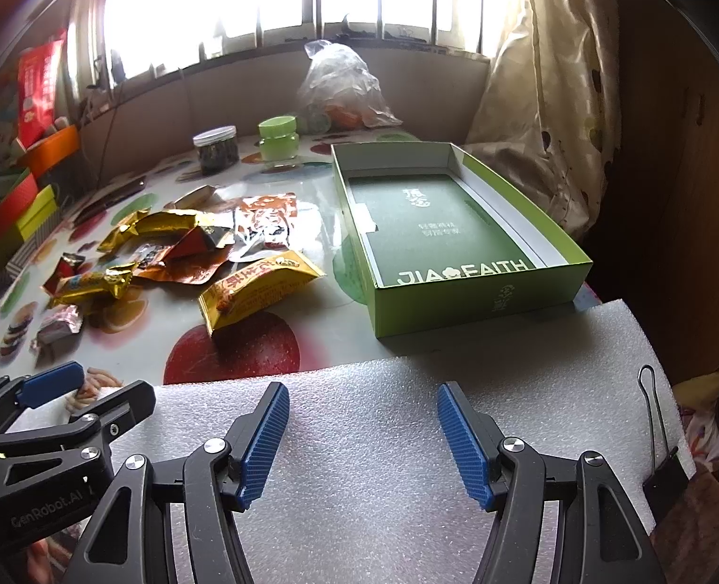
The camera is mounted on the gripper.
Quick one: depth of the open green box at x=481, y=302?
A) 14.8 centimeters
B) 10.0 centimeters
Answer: A
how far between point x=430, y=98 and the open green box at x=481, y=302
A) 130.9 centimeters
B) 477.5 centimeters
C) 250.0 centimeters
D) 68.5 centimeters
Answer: D
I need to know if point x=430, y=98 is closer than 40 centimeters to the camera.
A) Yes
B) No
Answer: B
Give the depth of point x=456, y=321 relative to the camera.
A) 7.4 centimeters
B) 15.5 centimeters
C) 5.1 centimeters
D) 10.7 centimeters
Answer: B
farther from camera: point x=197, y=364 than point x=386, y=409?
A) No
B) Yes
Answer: B
